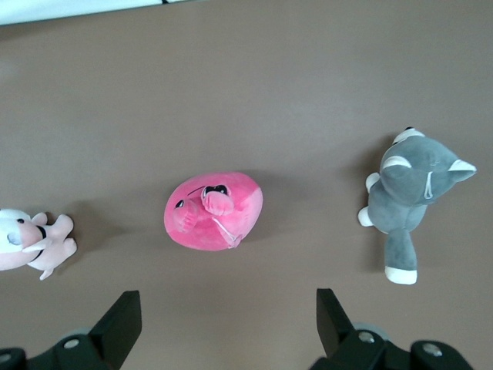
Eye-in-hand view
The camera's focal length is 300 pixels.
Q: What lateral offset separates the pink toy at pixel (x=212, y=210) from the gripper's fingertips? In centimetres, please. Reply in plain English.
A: For the pink toy at pixel (x=212, y=210): 4.1 centimetres to the left.
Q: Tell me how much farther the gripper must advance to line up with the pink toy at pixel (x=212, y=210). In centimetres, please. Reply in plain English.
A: 29.8 centimetres forward.
